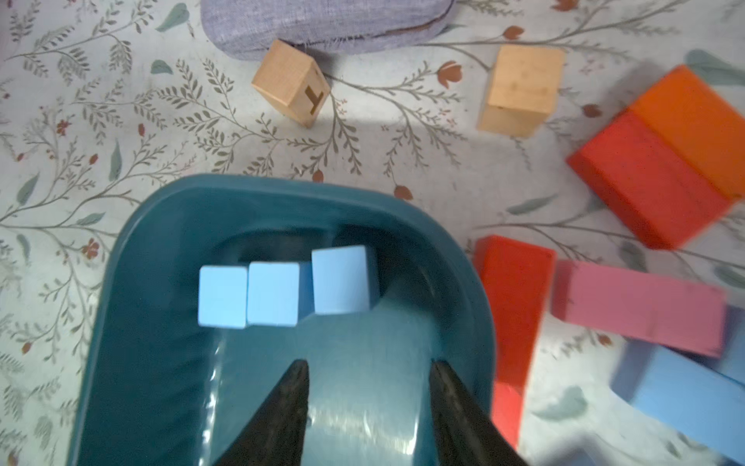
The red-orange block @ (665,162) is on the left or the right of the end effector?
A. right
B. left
A.
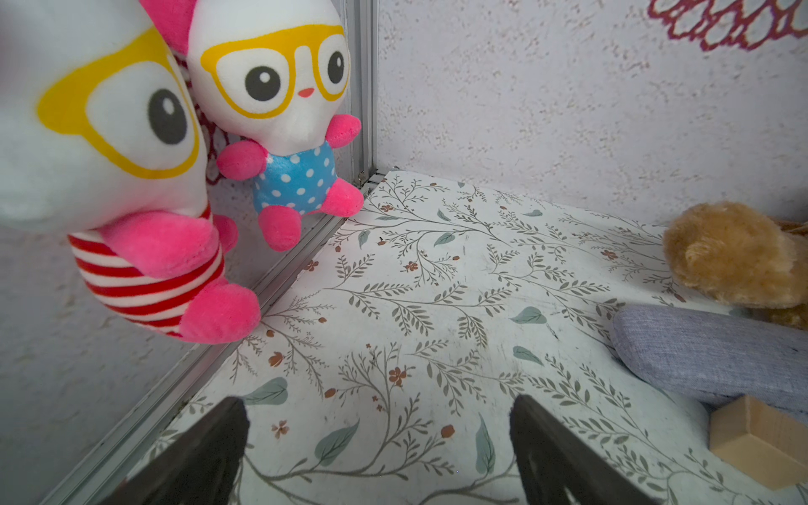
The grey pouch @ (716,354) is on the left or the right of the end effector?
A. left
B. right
B.
